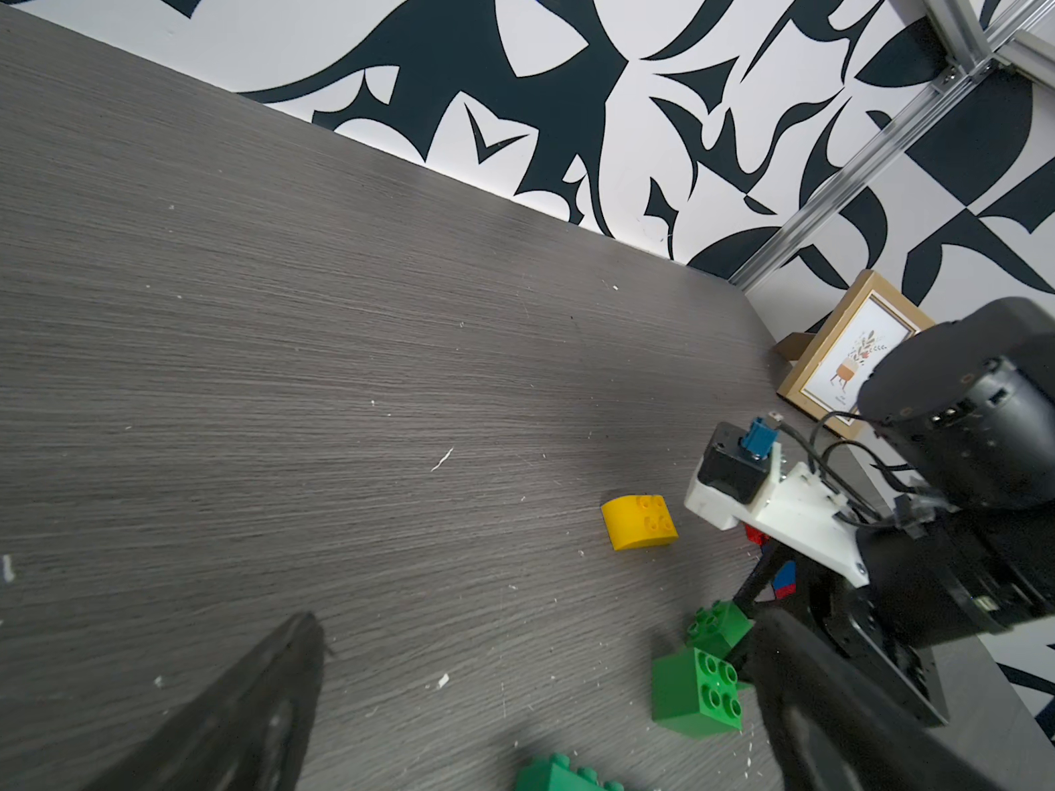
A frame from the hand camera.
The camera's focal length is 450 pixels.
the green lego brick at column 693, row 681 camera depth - 10.2 inches
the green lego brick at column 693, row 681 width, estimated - 1.9 inches
